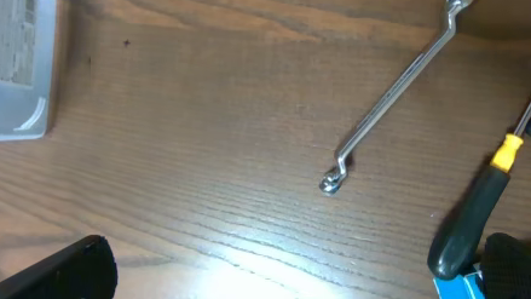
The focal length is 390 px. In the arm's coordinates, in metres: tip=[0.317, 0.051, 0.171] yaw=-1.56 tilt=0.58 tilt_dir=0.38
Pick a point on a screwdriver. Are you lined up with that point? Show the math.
Screwdriver: at (494, 191)
Where the gripper would land: (352, 203)
Error right in the image ≈ 0.088 m
Error up in the image ≈ 0.011 m
Image right, in the arm's axes = (cos(yaw), sin(yaw)) = (cos(-1.56), sin(-1.56)) = (0.011, -1.000)
Image up, in the arm's axes = (-sin(yaw), cos(yaw)) = (1.000, 0.011)
Move = error right × image right + error up × image up = 0.088 × (0.011, -1.000) + 0.011 × (1.000, 0.011) = (0.012, -0.088) m
Target = tip + move = (0.317, 0.051) + (0.012, -0.088) = (0.329, -0.037) m
Length of the move = √(0.012² + (-0.088)²) = 0.089 m
Lined up (within 0.02 m)? 0.089 ≥ 0.02, so no
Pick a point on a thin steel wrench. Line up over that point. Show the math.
Thin steel wrench: at (397, 88)
Where the gripper would land: (352, 203)
Error right in the image ≈ 0.032 m
Error up in the image ≈ 0.079 m
Image right, in the arm's axes = (cos(yaw), sin(yaw)) = (cos(-1.56), sin(-1.56)) = (0.011, -1.000)
Image up, in the arm's axes = (-sin(yaw), cos(yaw)) = (1.000, 0.011)
Move = error right × image right + error up × image up = 0.032 × (0.011, -1.000) + 0.079 × (1.000, 0.011) = (0.079, -0.031) m
Target = tip + move = (0.317, 0.051) + (0.079, -0.031) = (0.396, 0.020) m
Length of the move = √(0.079² + (-0.031)²) = 0.085 m
Already lined up (within 0.02 m)? 0.085 ≥ 0.02, so no
